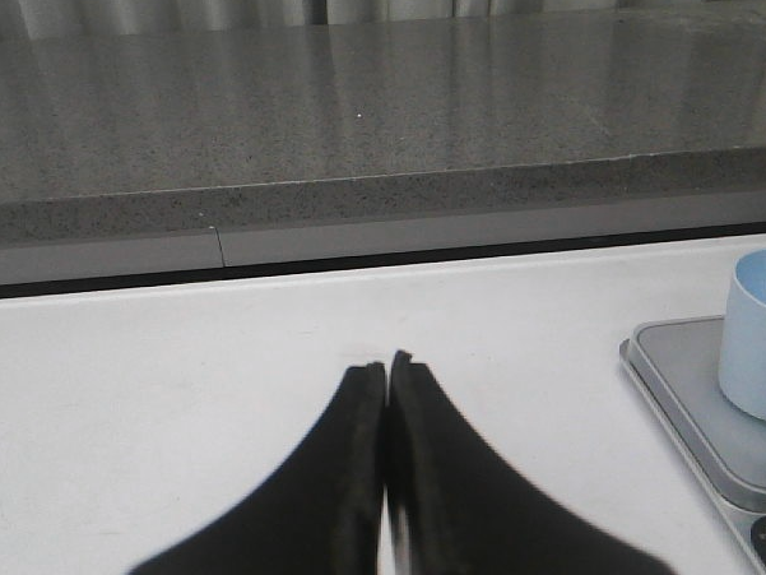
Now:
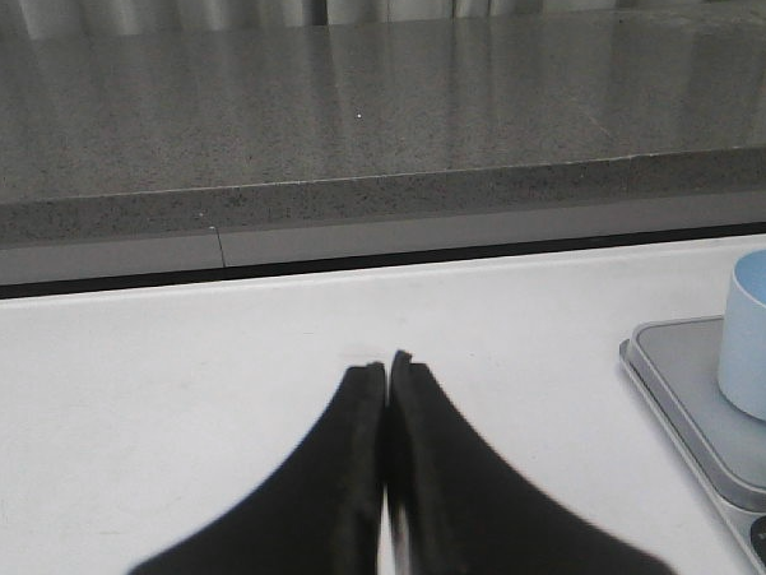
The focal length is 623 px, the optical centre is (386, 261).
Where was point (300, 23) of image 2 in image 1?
[300, 22]
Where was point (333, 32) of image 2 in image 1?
[333, 32]
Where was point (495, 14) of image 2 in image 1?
[495, 14]
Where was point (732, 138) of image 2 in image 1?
[732, 137]
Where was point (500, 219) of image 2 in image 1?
[500, 219]
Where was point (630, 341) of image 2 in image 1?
[630, 340]
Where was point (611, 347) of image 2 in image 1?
[611, 347]
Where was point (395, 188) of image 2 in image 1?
[395, 187]
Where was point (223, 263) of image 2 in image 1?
[223, 262]
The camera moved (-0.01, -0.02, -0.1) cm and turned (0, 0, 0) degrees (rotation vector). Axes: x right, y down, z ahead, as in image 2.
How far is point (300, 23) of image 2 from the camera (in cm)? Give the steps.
Match in image 1: (300, 22)
Lens distortion: small
With the camera's turn undone = (300, 22) rotated by (0, 0, 0) degrees = (300, 22)
Parallax in y = 22 - 23 = -1 px, too small to triangulate
Depth ≈ 106.5 cm
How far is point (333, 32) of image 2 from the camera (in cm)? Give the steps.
Match in image 1: (333, 32)
Lens distortion: small
With the camera's turn undone = (333, 32) rotated by (0, 0, 0) degrees = (333, 32)
Parallax in x = 333 - 333 = 0 px, too small to triangulate
Depth ≈ 102.1 cm
